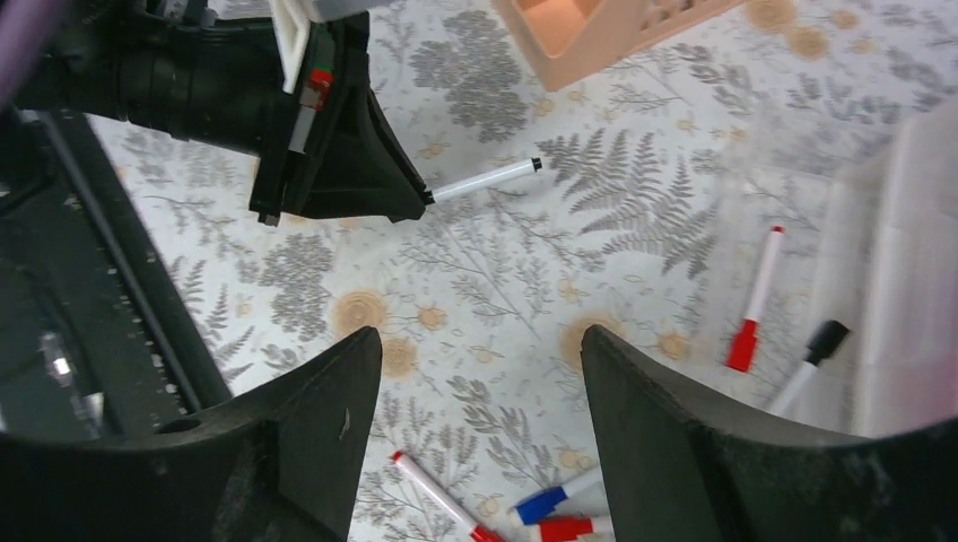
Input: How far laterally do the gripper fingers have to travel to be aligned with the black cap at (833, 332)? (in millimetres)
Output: 227 right
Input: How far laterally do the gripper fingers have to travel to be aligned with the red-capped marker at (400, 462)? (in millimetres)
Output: 56 left
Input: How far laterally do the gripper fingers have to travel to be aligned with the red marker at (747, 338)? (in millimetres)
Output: 174 right
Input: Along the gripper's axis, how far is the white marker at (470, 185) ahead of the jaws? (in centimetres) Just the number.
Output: 18.3
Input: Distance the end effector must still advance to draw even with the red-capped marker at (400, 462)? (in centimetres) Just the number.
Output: 3.3
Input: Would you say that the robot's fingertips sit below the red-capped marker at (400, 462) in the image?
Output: No
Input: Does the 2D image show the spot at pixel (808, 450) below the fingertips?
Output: Yes
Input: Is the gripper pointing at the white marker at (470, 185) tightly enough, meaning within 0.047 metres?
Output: No
